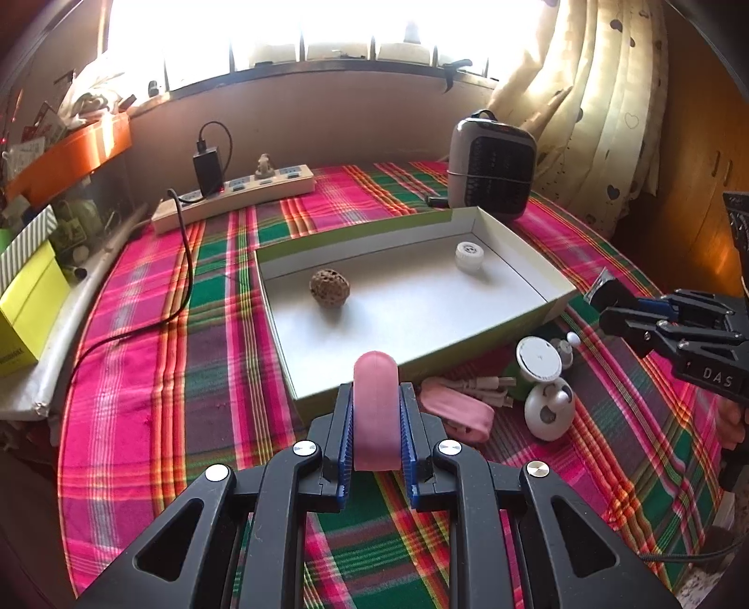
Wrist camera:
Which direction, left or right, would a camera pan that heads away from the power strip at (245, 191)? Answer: right
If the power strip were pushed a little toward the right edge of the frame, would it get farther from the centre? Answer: no
